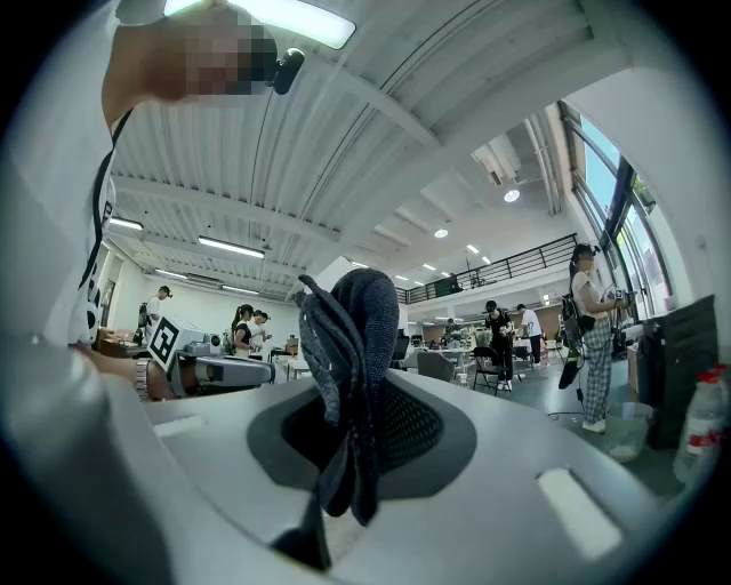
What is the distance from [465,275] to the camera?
7058mm

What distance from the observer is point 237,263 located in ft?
11.845

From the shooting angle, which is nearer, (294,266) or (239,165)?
(239,165)

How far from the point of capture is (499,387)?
2268 millimetres

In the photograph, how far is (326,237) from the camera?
263.9 centimetres

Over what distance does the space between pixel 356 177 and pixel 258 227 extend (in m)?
1.948

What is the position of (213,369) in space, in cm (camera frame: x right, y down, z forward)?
(-18.7, 10.2, 15.7)

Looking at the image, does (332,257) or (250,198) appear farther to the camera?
(332,257)

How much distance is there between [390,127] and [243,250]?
2838mm

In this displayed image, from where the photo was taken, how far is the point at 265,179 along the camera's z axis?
1.708 metres

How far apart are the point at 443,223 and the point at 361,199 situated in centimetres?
645.2

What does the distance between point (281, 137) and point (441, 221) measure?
7.223 meters

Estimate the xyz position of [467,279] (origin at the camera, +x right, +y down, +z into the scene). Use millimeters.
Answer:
(4510, -301, 7021)

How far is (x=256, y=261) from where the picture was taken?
3721 mm

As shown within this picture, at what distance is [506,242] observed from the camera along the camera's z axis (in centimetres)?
529.8

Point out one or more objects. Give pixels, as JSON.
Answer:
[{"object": "bunched dark blue cloth", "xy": [362, 321]}]

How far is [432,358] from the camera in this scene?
68.12 inches

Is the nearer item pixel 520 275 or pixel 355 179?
pixel 355 179
